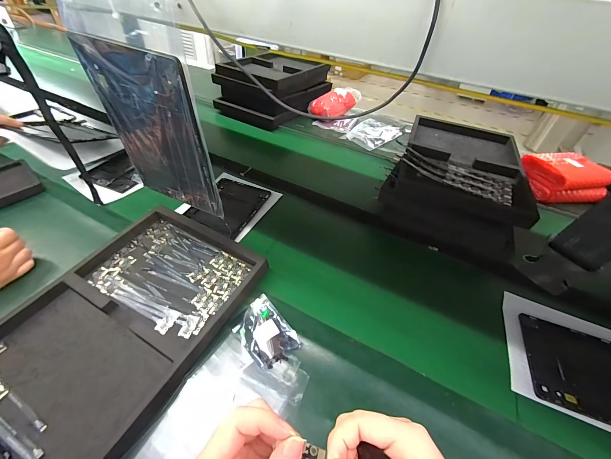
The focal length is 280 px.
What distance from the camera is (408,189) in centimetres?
66.6

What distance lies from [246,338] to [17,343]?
0.357 meters

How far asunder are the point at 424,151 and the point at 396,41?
2.085ft

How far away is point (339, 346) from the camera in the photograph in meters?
0.459

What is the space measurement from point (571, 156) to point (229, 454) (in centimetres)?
111.6

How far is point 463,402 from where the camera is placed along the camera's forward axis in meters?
0.406

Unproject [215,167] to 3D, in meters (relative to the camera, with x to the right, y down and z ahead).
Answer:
(-0.262, -0.179, 0.805)

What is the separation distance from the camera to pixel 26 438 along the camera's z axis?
35.6cm

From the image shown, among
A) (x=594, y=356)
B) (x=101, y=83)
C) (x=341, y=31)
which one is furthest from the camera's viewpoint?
(x=594, y=356)

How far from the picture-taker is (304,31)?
0.222 m

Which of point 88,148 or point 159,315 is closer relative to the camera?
point 159,315

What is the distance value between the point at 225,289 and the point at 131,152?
0.274m

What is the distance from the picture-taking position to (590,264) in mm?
203

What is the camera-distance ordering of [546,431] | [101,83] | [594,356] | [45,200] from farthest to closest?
[45,200] → [594,356] → [546,431] → [101,83]

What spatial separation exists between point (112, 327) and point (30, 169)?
568 mm

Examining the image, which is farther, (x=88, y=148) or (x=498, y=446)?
(x=88, y=148)

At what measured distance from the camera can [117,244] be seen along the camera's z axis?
0.566 m

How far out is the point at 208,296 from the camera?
0.501 m

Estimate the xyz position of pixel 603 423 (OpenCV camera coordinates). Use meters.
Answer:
(0.423, 0.275, 0.391)

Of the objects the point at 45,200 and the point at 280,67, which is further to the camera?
the point at 280,67

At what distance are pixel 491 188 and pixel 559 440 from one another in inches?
19.73

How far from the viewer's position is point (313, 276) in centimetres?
56.9

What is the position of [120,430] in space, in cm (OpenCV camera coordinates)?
(-23.7, 25.7, 35.3)
